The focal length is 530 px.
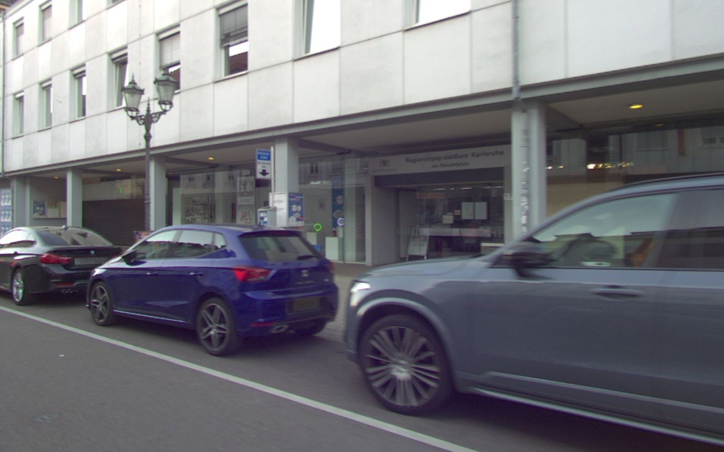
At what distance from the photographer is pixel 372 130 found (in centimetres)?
1279

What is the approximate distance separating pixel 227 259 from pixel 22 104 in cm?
2327

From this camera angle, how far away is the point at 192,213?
66.9 ft

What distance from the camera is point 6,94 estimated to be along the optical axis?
24465 millimetres

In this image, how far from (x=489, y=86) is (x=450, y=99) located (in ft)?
2.85

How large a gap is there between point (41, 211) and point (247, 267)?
81.3 ft

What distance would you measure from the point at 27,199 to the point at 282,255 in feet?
81.7

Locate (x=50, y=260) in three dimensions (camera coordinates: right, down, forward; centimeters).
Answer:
(-536, 59, 856)

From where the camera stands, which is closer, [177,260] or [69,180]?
[177,260]

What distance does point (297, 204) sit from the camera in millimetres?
13749

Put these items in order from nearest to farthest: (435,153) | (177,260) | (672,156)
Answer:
(177,260) → (672,156) → (435,153)

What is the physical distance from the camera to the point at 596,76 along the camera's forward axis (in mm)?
9111

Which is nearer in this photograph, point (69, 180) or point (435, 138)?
point (435, 138)

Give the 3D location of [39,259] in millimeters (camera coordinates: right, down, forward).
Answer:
(-5492, 559, 8441)

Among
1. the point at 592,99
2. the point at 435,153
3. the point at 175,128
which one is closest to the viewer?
the point at 592,99

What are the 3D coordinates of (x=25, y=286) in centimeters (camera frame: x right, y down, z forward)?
(-579, 103, 854)

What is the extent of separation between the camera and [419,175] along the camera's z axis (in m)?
14.1

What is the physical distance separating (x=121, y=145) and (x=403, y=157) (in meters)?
10.3

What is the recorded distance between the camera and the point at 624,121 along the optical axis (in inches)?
469

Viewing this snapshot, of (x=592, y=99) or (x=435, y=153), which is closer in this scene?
(x=592, y=99)

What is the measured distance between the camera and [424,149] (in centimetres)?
1542

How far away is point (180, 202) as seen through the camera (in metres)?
21.0

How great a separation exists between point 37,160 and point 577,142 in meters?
21.8
